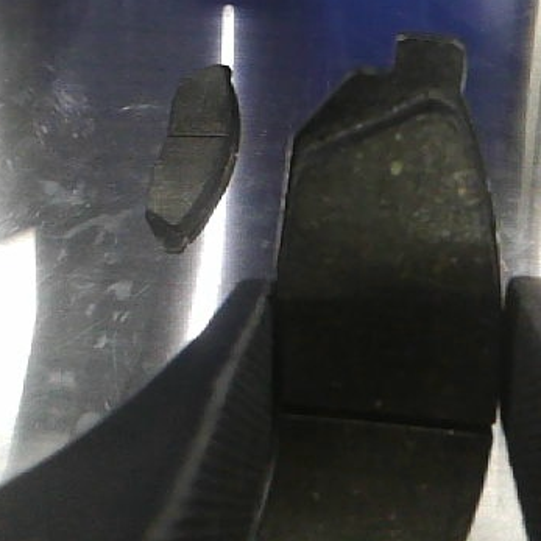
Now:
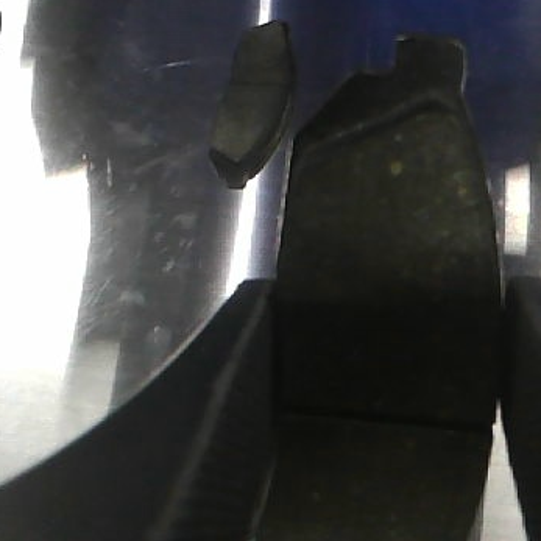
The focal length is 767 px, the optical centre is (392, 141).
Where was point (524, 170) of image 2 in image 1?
hidden
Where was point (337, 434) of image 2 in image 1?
moved
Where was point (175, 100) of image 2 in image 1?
[110, 154]
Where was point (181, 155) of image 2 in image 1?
[116, 215]
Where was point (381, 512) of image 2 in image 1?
moved
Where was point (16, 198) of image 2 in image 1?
out of view
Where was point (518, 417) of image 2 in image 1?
on the gripper
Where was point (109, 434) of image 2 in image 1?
on the gripper
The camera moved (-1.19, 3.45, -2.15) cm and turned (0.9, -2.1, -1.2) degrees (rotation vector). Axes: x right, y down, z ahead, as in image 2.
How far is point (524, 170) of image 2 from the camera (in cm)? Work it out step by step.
In image 1: hidden, so can't triangulate
Estimated depth ≈ 40.9 cm
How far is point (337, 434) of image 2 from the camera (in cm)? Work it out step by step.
In image 1: it moved, so can't triangulate
Estimated depth ≈ 11.2 cm
